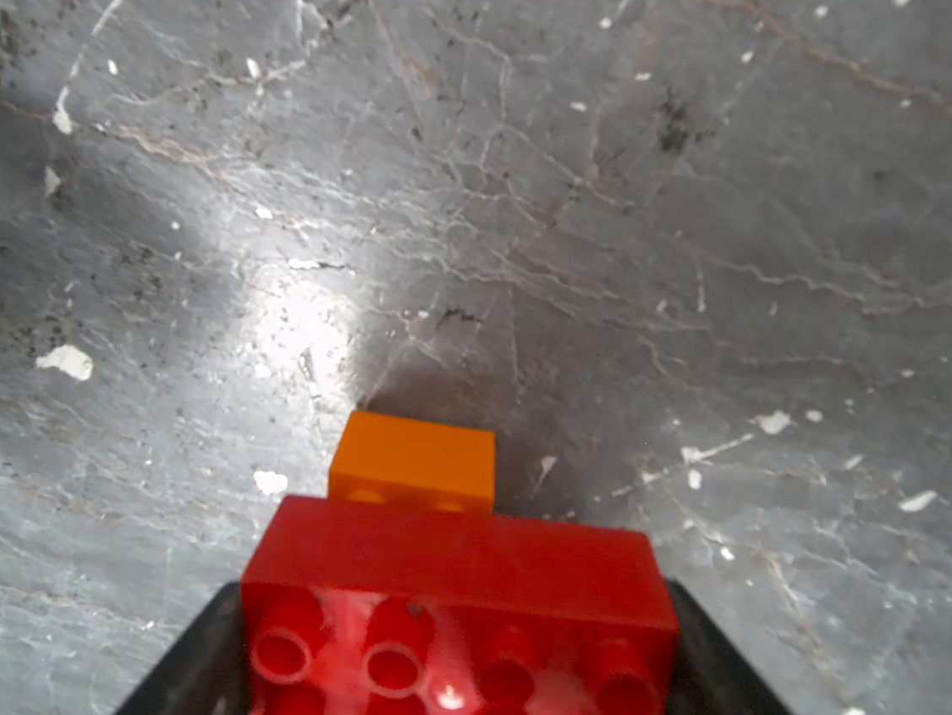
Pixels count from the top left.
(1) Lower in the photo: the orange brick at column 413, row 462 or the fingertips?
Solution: the fingertips
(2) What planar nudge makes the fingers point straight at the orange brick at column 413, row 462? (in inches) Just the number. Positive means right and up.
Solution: -0.4, 0.4
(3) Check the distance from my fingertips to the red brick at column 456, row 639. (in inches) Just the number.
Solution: 0.5
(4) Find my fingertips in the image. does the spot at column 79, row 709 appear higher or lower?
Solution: lower
